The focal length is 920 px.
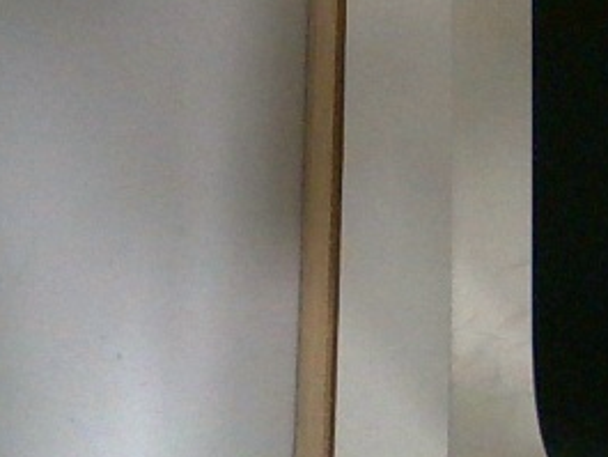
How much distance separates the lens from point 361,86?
0.31 meters

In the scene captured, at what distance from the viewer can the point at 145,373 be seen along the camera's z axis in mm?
264

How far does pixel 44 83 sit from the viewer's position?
243 mm

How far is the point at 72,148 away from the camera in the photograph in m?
0.25

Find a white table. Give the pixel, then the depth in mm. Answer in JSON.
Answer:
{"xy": [72, 72], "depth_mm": 249}

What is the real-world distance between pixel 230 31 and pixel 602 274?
0.20 m

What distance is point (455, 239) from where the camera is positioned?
13.6 centimetres

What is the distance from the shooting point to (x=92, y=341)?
9.93 inches

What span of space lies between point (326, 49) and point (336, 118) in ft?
0.08

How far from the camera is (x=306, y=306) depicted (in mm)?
304

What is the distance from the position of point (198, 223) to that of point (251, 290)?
0.03 meters

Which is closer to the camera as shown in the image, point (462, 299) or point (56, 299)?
point (462, 299)

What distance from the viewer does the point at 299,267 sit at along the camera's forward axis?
0.31m

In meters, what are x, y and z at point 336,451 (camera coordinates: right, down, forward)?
(0.009, 0.071, 0.302)

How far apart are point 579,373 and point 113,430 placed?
0.18m

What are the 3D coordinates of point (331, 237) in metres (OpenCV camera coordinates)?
(0.008, 0.003, 0.306)

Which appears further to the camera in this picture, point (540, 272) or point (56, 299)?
point (56, 299)

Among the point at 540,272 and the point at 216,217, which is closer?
the point at 540,272
